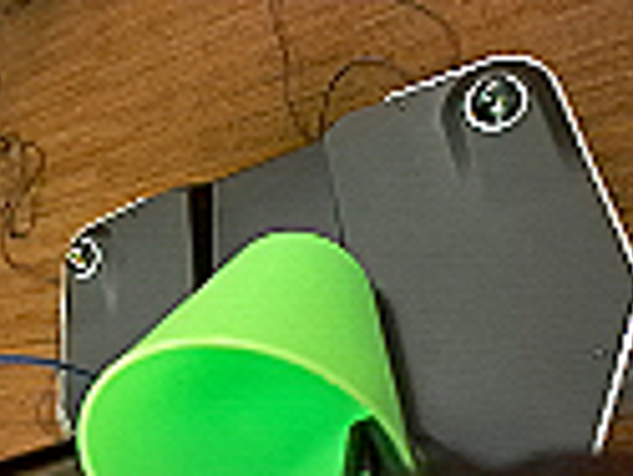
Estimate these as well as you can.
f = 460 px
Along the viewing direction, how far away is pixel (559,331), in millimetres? 357mm
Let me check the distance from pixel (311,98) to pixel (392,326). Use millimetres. 526mm
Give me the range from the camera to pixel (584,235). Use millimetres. 369mm
